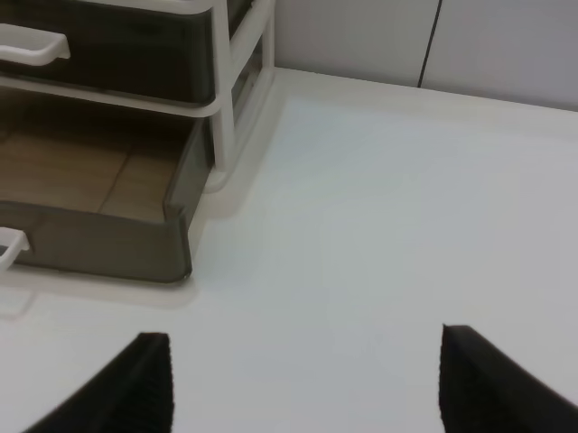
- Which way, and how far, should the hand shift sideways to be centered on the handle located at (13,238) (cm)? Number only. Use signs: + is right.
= -19.1
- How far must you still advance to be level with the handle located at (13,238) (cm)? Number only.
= 26.4
